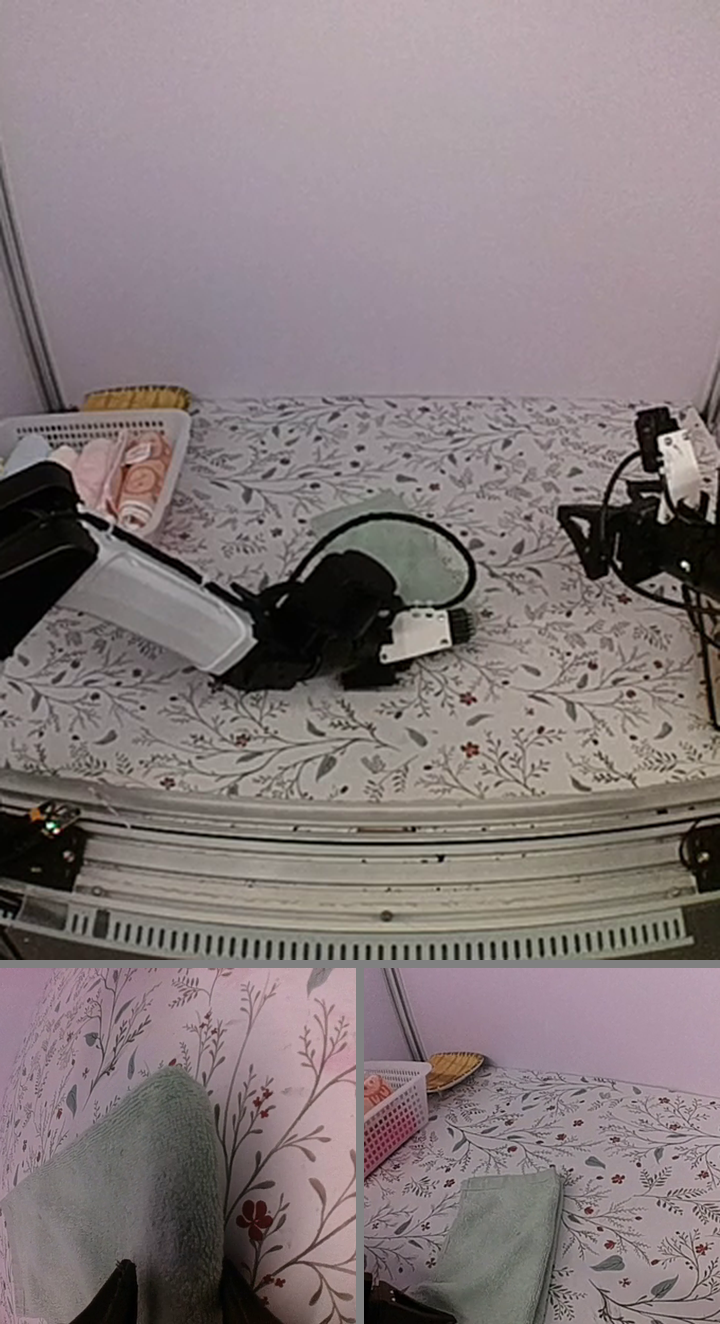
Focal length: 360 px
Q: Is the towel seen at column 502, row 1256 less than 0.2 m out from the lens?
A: No.
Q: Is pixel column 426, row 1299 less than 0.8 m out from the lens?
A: Yes.
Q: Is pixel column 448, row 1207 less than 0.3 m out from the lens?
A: No.
